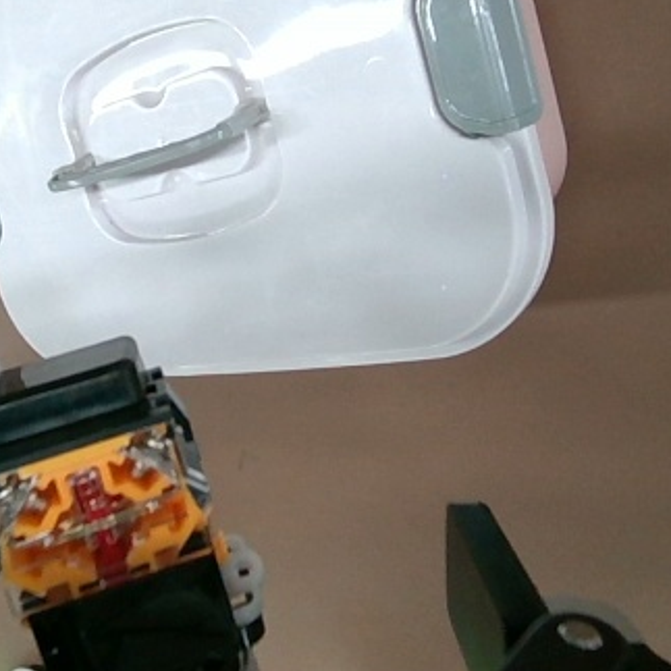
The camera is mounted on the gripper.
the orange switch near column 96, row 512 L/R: Left.
